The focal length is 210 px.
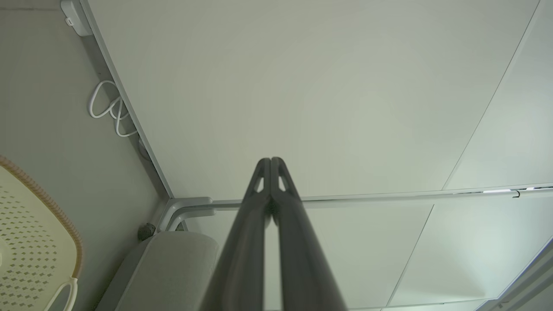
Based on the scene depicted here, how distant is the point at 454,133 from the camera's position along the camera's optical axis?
0.738 metres

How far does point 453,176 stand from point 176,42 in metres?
1.111

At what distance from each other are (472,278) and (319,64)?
173.1cm

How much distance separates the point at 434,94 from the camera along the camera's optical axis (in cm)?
66.0

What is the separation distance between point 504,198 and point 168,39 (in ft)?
4.698

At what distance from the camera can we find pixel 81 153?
1.850 feet

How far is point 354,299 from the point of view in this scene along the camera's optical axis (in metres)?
1.439

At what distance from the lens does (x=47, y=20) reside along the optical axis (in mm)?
473

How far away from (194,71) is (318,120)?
16.27 inches

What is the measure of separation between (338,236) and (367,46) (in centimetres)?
86.5

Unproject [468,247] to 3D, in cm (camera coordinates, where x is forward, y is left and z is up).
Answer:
(109.1, -103.3, -52.8)

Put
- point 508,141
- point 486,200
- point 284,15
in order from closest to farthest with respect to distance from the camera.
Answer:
point 284,15 → point 508,141 → point 486,200

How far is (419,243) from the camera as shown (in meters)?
1.069

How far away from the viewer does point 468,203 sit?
89.9cm

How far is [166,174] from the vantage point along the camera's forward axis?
2.747 ft

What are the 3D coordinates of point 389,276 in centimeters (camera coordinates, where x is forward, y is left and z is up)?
(126.6, -68.5, -77.7)

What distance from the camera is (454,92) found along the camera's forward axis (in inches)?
25.74

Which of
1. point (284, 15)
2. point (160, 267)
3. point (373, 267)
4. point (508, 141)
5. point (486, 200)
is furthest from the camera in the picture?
point (373, 267)

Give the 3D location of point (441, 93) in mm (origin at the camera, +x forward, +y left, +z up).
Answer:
(657, -523, 178)

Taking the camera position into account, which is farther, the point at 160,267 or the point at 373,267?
the point at 373,267

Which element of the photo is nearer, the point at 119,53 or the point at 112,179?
the point at 119,53

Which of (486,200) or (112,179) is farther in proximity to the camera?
(486,200)

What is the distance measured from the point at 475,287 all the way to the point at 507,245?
50.0 centimetres
